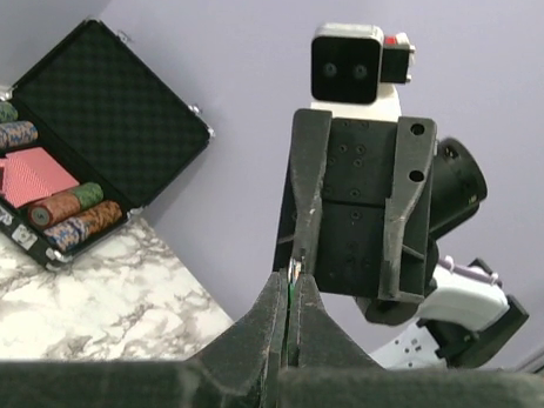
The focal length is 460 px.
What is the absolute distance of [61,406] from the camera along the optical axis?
32 mm

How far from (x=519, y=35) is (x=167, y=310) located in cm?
73.2

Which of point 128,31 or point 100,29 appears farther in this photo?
point 128,31

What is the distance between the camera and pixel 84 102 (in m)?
0.856

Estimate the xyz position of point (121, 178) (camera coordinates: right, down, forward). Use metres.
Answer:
(-0.270, -0.046, 0.861)

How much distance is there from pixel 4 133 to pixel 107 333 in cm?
35.1

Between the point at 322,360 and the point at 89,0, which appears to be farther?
the point at 89,0

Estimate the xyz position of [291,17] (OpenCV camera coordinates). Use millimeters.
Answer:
(37, -332, 835)

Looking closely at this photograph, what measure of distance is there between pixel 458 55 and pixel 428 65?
51mm

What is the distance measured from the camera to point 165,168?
0.867m

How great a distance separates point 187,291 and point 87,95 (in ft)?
1.283

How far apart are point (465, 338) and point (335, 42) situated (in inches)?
15.74

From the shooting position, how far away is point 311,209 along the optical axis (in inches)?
8.37

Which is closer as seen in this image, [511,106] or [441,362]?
[441,362]

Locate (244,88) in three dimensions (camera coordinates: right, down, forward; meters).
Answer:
(-0.048, -0.214, 0.879)

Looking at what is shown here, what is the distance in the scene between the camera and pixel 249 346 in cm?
8.8

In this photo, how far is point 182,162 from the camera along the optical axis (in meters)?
0.869

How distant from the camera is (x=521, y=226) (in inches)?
29.24

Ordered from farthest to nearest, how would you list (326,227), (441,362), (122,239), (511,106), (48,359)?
(122,239), (511,106), (48,359), (441,362), (326,227)

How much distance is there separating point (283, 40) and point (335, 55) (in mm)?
608

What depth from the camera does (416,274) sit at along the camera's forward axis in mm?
232

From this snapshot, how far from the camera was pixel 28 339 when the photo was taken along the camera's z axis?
22.33 inches

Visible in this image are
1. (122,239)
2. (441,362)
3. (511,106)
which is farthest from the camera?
(122,239)
